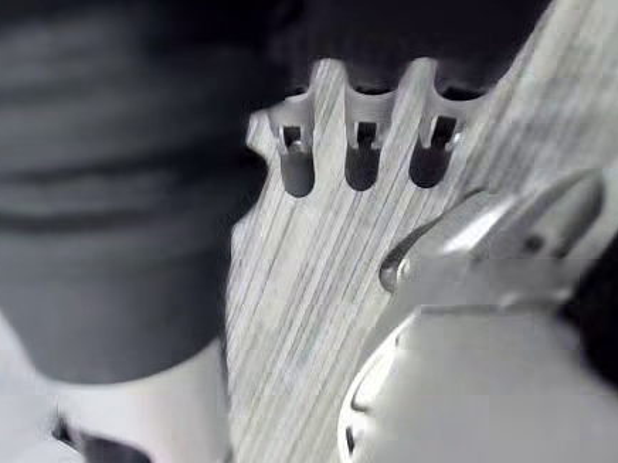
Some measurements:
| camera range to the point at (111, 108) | 50mm |
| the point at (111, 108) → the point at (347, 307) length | 631mm |
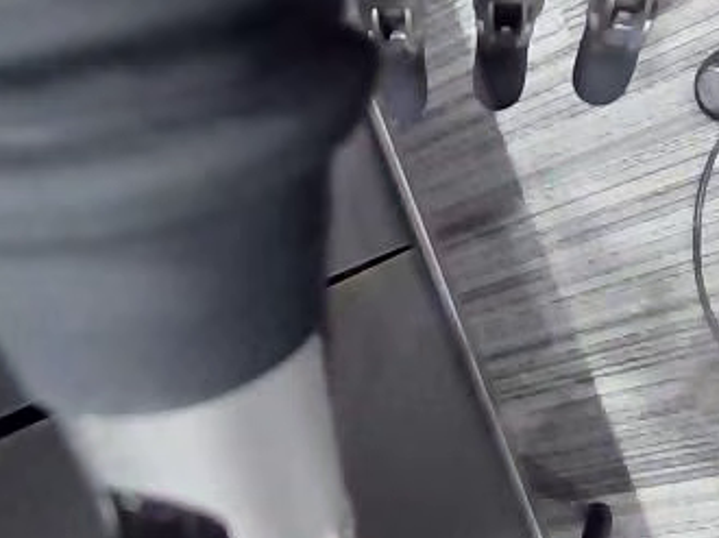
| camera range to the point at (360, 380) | 351mm |
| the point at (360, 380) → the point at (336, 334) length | 28mm |
